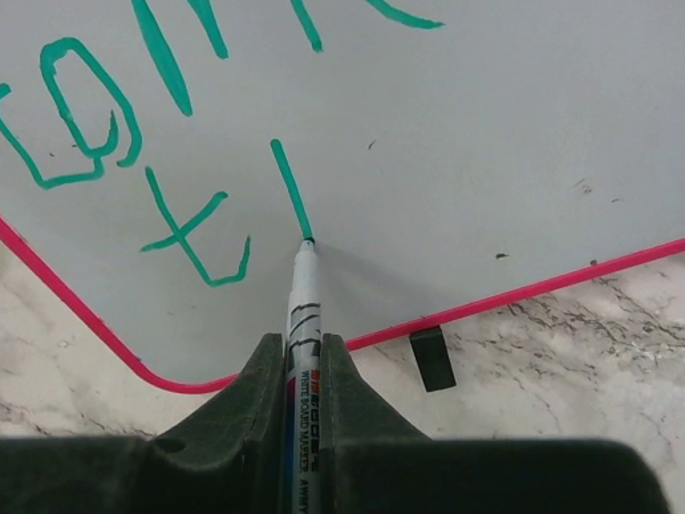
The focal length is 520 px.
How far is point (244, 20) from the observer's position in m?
0.14

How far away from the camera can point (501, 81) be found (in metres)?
0.16

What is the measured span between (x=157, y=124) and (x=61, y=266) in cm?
7.0

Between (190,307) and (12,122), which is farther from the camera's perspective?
(190,307)

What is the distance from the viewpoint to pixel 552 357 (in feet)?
0.74

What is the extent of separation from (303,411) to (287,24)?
0.335 ft

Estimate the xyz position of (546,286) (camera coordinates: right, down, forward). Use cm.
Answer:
(8.0, 1.2, 20.6)

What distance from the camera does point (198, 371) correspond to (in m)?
0.23

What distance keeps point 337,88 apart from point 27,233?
4.67 inches

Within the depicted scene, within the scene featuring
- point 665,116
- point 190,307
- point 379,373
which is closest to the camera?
point 665,116

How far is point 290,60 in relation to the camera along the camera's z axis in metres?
0.15

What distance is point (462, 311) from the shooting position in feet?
0.70

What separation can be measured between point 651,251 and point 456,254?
75 mm

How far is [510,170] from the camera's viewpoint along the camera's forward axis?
0.17 m

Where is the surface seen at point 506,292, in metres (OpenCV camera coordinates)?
(0.065, 0.014, 0.208)

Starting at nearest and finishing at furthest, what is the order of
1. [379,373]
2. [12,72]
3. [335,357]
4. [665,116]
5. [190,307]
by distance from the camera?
[335,357], [12,72], [665,116], [190,307], [379,373]

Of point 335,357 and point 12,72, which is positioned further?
point 12,72

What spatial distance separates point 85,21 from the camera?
0.459ft

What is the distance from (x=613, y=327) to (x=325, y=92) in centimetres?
15.7

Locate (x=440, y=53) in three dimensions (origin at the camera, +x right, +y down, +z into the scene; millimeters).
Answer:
(28, -58, 151)

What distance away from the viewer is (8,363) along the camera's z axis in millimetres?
285

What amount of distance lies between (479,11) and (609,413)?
16.8 centimetres

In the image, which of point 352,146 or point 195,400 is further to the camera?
point 195,400
